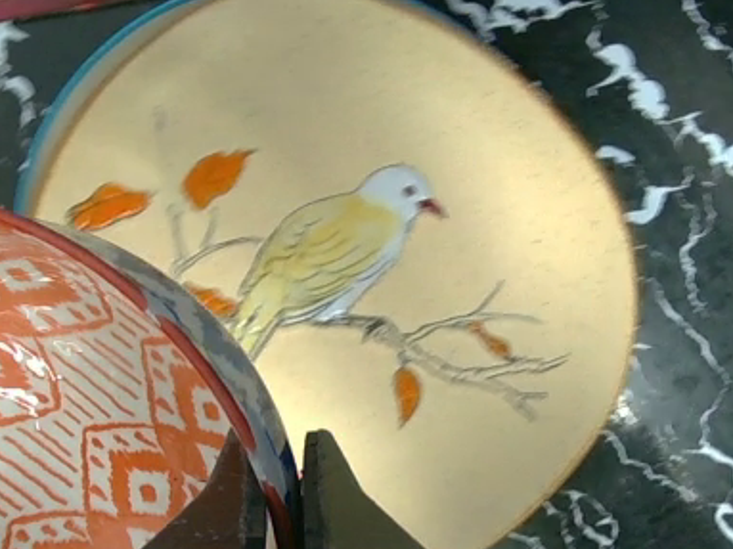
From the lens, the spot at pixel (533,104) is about 22.2 cm away.
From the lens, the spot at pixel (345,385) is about 26.6 cm away.
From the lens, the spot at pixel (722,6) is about 24.6 cm away.
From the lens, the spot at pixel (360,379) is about 26.5 cm away.
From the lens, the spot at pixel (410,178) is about 24.6 cm away.
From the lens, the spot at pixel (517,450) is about 25.4 cm away.
